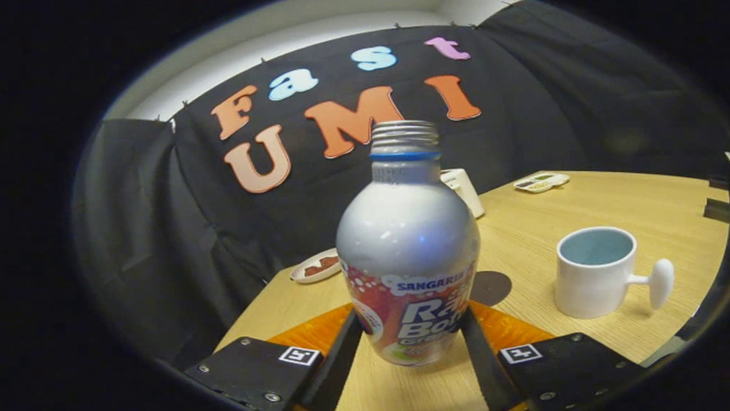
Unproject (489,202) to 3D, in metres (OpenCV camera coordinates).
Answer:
(0.331, -0.015, 0.568)

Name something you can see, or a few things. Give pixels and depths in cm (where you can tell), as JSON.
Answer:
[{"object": "dark round coaster", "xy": [491, 287], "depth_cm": 24.6}, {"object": "small white dish", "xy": [315, 266], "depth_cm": 62.8}, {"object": "bottle", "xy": [407, 256], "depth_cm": 8.1}, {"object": "flat white tray", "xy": [542, 182]}, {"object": "white cup", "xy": [595, 272], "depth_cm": 10.2}]

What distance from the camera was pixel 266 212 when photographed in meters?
0.85

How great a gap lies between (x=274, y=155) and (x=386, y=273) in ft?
2.73

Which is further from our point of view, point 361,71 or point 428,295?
point 361,71

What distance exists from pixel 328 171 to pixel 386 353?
2.448 ft

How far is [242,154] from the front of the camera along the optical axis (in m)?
0.81

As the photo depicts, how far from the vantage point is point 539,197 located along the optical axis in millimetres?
432

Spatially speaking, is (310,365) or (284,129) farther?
(284,129)

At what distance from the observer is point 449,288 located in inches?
3.39

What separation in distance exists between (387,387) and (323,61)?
100.8 cm

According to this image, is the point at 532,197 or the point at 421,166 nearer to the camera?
the point at 421,166

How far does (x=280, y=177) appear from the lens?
2.691ft

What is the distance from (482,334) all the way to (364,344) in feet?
0.72

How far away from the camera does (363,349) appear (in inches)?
9.46

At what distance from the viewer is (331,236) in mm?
862

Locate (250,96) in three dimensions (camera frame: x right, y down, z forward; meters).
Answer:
(-0.471, -0.494, 0.748)

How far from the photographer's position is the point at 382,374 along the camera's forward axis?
0.616 ft
